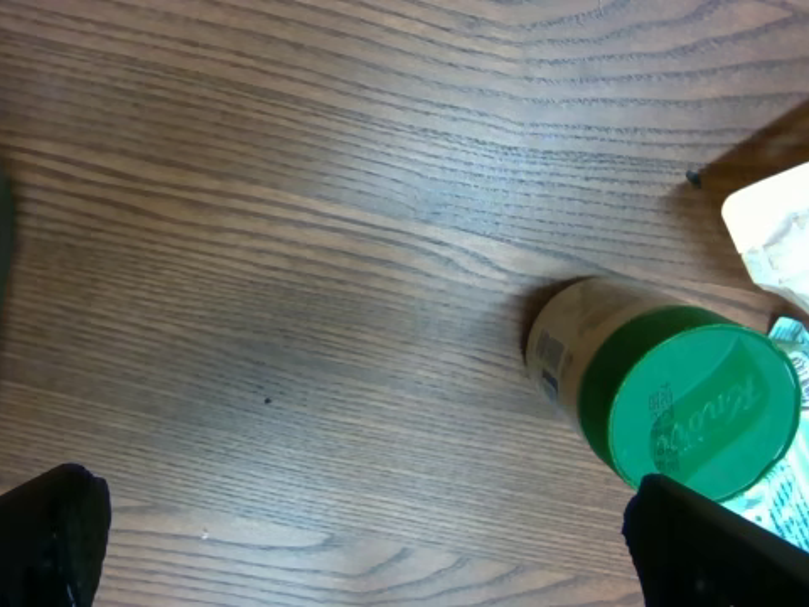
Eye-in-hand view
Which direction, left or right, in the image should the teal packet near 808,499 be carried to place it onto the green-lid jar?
left
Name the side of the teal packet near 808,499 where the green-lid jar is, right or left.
left
